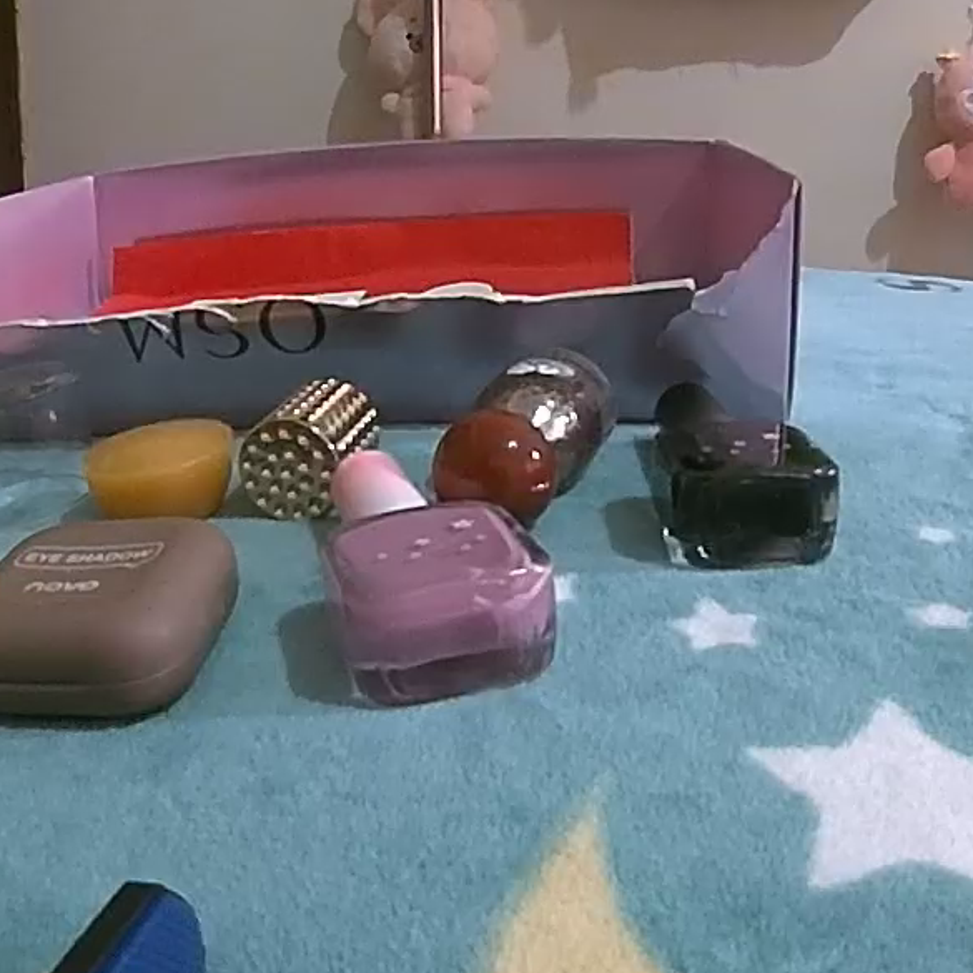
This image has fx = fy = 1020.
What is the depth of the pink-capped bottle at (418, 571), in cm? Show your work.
Actual span: about 3.5 cm
Opposite edges: (329, 591), (537, 546)
Span in pixels = sqrt((537 - 329)^2 + (591 - 546)^2) = 213 px
Distance from the camera = focal length * actual span / span in pixels = 1020 * 3.5 / 213 = 16.8 cm
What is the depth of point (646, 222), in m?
0.451
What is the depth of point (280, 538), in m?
0.214
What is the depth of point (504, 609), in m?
0.159
